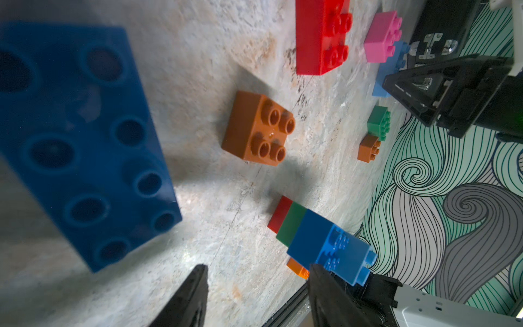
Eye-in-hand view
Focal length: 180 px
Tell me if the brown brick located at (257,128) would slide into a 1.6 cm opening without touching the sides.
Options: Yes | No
No
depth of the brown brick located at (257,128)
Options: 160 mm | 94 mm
94 mm
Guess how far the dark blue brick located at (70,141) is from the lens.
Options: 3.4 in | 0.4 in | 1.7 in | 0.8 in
1.7 in
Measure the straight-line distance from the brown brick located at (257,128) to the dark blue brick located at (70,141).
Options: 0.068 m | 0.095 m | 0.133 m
0.068 m
